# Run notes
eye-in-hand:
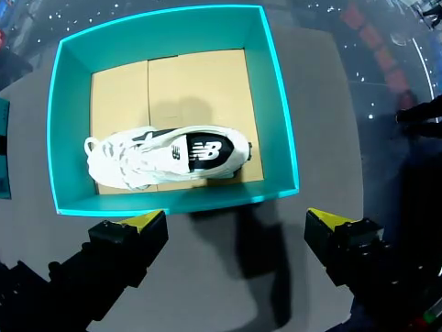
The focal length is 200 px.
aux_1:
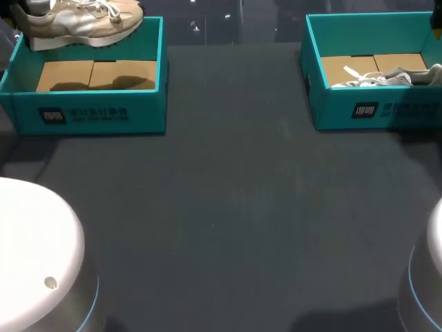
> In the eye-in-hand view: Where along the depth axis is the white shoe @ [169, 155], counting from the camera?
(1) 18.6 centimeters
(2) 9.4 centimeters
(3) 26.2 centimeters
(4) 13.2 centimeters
(3)
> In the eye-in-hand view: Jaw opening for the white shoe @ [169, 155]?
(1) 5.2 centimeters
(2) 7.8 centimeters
(2)
